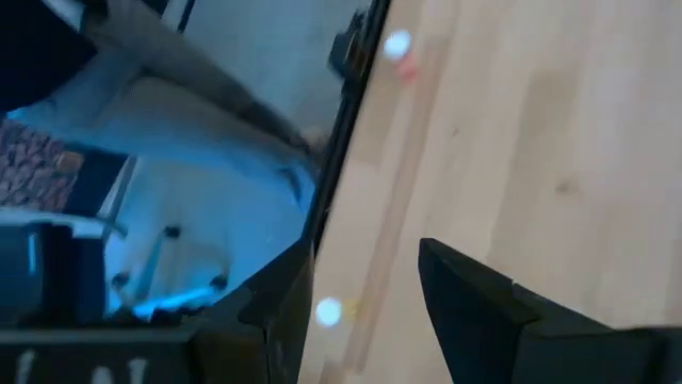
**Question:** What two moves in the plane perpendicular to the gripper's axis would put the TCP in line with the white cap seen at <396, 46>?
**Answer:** The gripper should go 5.1 centimeters right and 7.3 centimeters up.

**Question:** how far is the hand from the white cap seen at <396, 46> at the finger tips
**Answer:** I estimate 33.1 centimeters.

